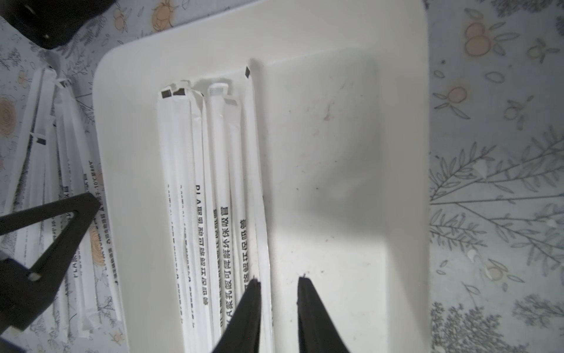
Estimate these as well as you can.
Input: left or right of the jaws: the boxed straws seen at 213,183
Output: left
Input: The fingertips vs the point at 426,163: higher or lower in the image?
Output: lower
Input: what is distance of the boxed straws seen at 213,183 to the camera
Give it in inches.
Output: 5.9 inches
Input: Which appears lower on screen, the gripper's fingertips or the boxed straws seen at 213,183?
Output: the gripper's fingertips
